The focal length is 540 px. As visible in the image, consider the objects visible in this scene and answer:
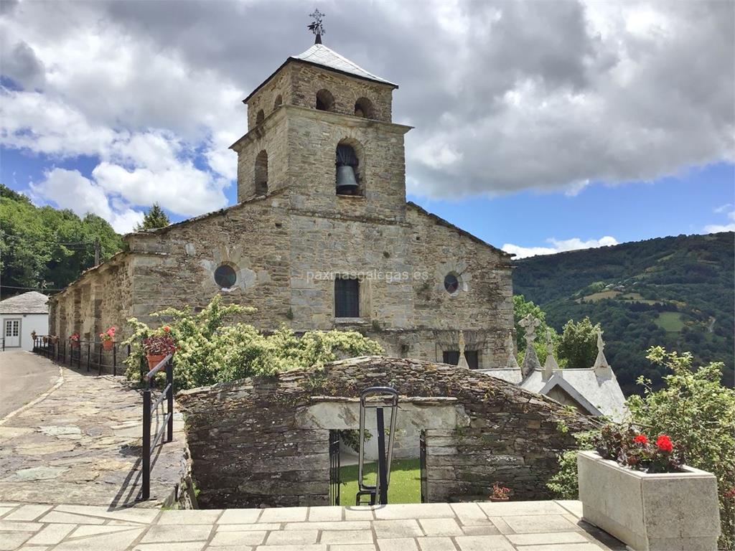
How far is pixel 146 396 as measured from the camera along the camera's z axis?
4715 millimetres

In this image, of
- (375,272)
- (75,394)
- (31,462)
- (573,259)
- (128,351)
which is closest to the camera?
(31,462)

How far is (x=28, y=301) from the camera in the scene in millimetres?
38188

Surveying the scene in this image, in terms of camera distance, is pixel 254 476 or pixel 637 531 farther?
pixel 254 476

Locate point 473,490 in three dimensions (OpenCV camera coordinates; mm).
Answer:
(1696, 3443, 8688)

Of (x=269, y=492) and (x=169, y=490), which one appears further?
(x=269, y=492)

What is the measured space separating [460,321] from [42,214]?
5192 centimetres

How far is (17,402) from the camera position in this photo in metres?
9.20

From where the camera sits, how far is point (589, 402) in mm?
12375

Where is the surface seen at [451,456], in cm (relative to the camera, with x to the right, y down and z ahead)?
(135, 292, 873)

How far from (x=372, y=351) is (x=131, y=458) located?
682 centimetres

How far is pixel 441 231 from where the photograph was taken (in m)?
17.2

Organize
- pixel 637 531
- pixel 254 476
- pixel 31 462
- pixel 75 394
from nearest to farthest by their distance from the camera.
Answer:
pixel 637 531
pixel 31 462
pixel 254 476
pixel 75 394

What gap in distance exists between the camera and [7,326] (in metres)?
37.6

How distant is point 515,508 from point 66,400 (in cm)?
768

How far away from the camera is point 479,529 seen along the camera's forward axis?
4.00 m

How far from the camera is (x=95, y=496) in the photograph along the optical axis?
445cm

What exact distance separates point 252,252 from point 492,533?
1130 cm

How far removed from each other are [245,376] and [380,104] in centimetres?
1068

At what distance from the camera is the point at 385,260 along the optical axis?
16125mm

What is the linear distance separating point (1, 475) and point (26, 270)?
49004mm

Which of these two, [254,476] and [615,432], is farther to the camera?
[254,476]

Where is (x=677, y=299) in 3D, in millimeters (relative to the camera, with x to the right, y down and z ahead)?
(25354, 1968, 44406)
